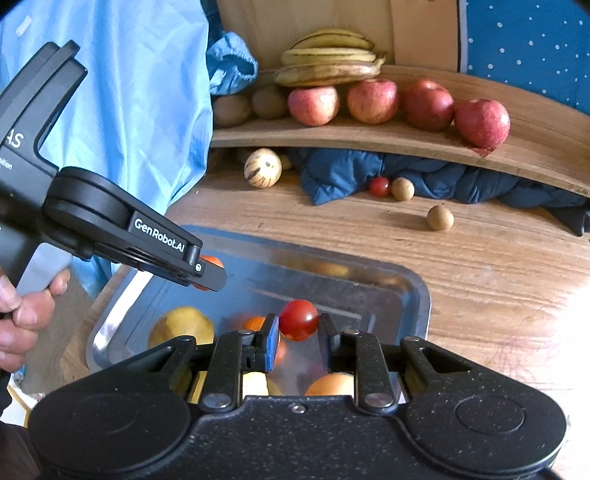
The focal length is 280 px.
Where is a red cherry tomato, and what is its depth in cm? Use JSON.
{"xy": [298, 319], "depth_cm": 13.2}
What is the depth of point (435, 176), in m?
0.291
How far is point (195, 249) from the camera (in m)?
0.132
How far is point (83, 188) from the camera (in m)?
0.071
